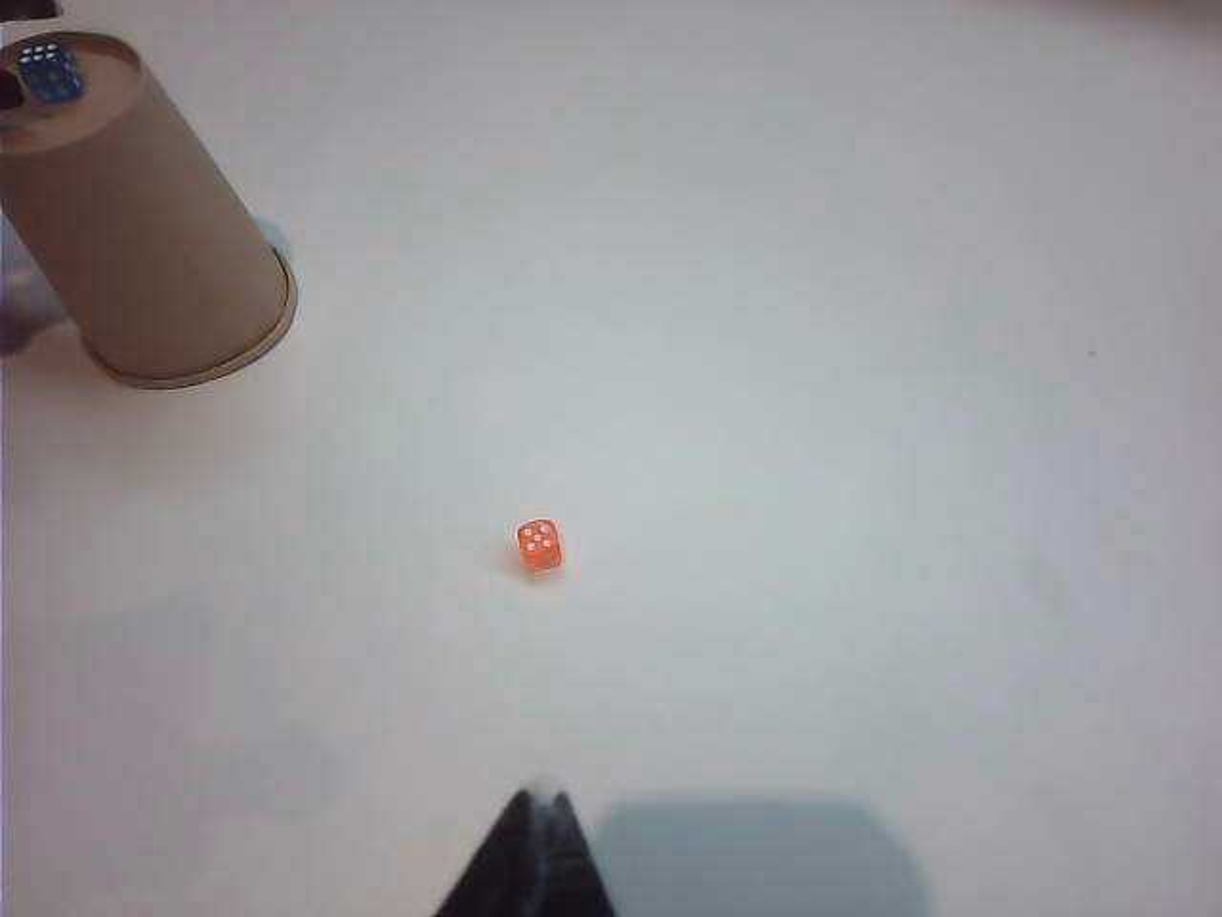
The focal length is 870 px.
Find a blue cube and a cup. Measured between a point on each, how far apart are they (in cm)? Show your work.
Blue cube: at (52, 73), depth ~ 23.8 cm
Cup: at (155, 230), depth ~ 26.2 cm
Gap across the image ~ 4.1 cm
Depth gap = 26.2 - 23.8 = 2.4 cm
Distance = sqrt(gap across the image**2 + depth gap**2) = sqrt(4.1**2 + 2.4**2) = 4.8 cm
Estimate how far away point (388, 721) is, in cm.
24.7
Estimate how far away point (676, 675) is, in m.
0.25
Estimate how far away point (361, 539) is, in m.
0.28
